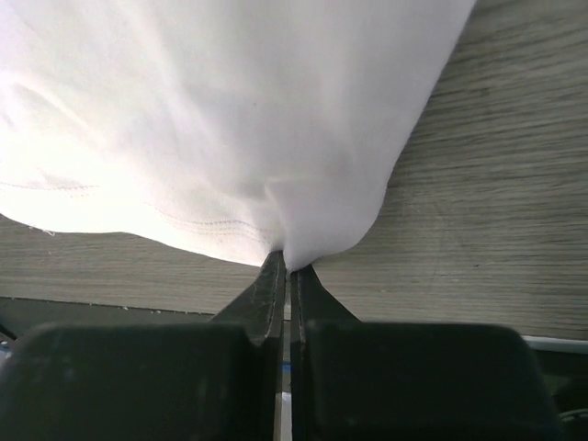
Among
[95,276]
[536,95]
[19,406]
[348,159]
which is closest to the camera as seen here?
[19,406]

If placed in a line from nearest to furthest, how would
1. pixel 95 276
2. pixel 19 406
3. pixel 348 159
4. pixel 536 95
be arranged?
pixel 19 406 → pixel 536 95 → pixel 348 159 → pixel 95 276

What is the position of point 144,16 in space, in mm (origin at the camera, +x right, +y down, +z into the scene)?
(-37, -50, 88)

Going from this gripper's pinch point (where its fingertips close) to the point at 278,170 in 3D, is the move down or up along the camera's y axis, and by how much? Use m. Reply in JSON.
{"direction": "up", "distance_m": 0.033}

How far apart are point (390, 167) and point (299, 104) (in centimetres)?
3.1

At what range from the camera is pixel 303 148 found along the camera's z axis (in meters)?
0.104

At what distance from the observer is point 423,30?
0.243 feet

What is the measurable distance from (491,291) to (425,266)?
0.085 feet

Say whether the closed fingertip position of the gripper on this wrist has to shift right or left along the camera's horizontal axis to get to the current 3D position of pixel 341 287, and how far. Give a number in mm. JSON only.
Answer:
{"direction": "right", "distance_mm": 23}

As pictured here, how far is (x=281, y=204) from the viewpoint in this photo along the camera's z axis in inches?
4.75

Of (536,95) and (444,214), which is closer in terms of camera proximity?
(536,95)

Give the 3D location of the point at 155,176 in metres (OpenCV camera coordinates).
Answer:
(-0.050, -0.015, 0.127)

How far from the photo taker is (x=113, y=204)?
147 millimetres

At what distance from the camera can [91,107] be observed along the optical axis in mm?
114

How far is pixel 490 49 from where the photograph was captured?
0.074m

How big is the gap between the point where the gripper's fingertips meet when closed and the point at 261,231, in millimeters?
22

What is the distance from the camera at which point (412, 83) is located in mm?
83

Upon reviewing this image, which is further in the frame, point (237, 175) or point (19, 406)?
point (237, 175)

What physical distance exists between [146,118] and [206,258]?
7.6 cm

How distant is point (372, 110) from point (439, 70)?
0.018m

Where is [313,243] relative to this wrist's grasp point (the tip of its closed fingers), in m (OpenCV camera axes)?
(0.009, -0.010, -0.022)

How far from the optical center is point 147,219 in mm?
148

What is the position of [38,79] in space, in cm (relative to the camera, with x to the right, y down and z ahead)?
(-8.0, -4.4, 11.1)

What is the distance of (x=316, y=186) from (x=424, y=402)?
3.38 inches

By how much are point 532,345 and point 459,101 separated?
121mm

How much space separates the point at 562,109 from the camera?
0.079 m

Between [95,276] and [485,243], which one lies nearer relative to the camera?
[485,243]
